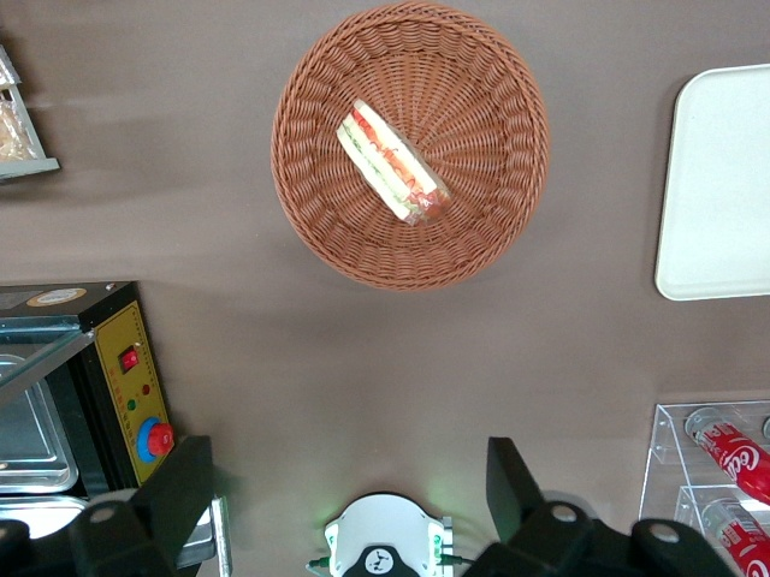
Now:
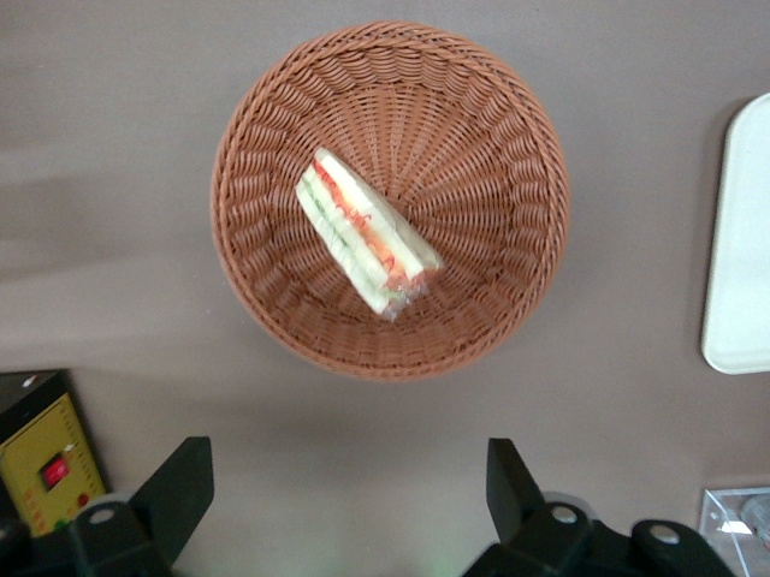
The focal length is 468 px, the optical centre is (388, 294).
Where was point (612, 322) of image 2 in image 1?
[584, 256]
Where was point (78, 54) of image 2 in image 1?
[170, 19]
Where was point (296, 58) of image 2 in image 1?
[346, 27]
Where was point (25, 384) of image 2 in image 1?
[107, 287]
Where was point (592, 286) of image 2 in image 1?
[568, 224]
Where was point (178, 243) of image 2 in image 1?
[237, 176]
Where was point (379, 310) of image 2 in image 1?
[402, 217]
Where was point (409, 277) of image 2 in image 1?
[426, 193]
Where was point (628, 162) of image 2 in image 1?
[599, 123]
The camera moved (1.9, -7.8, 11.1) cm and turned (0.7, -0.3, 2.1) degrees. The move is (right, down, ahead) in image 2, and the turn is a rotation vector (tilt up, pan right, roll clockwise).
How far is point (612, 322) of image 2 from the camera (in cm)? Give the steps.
Same point in image 1: (584, 256)
Lens distortion: small
Corrected for the turn = (584, 256) rotated by (-0.7, 0.3, -2.1) degrees = (585, 254)
Disparity in y = 254 − 322 = -68 px
Pixels from centre = 254 − 294 = -40 px
Depth = (focal length × move down − pixels from centre × move ahead) ÷ disparity = (468 × (-7.8) − (-40) × 11.1) ÷ (-68) = (-3650.4 − (-444)) ÷ (-68) = -3206.4 ÷ (-68) = 47.2 cm
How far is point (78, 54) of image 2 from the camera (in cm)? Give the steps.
Same point in image 1: (170, 19)
Lens distortion: small
Corrected for the turn = (170, 19) rotated by (-0.7, 0.3, -2.1) degrees = (165, 35)
Disparity in x = 165 − 78 = 87 px
Pixels from centre = 165 − 388 = -223 px
Depth = (focal length × move right − pixels from centre × move ahead) ÷ disparity = (468 × 1.9 − (-223) × 11.1) ÷ 87 = (889.2 − (-2475.3)) ÷ 87 = 3364.5 ÷ 87 = 38.7 cm
